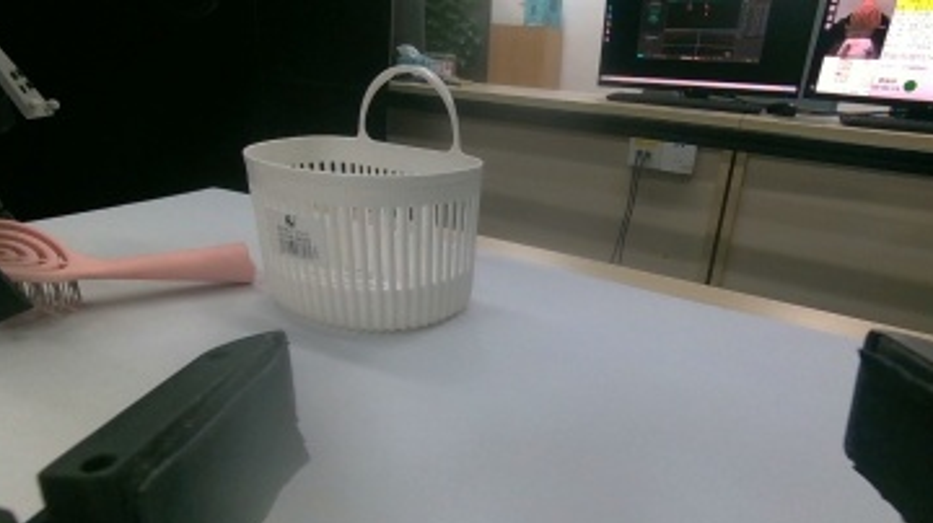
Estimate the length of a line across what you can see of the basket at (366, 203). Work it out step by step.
Physical size ~ 14.0 cm
Edges: (257, 221), (479, 185)
Apparent size = sqrt((479 - 257)**2 + (221 - 185)**2) = 225 px
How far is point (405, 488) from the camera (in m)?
0.23
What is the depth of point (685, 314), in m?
0.41
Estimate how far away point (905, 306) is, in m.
1.34
